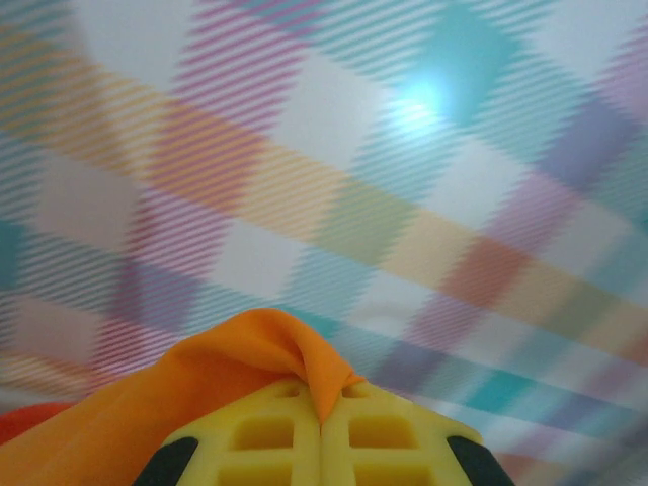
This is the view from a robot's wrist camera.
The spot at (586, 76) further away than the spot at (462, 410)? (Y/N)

N

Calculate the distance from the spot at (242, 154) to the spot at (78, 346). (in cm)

Close to 31.0 cm.

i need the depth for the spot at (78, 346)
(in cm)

Approximately 46.5 cm.

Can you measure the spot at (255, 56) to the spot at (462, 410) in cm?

Just about 58.8 cm.

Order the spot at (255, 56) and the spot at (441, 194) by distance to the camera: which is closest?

Looks like the spot at (255, 56).

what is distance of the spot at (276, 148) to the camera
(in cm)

About 37.3 cm from the camera.

